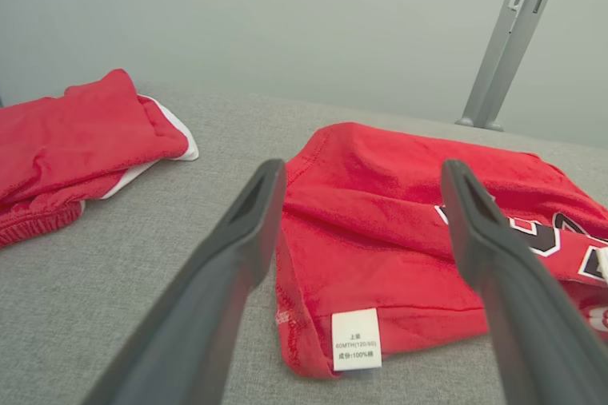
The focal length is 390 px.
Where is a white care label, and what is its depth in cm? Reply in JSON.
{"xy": [354, 325], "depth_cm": 21.8}
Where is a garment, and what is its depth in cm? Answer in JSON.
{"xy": [365, 249], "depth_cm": 27.4}
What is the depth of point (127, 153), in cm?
29.9
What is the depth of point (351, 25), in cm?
72.1
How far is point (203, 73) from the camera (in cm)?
77.4
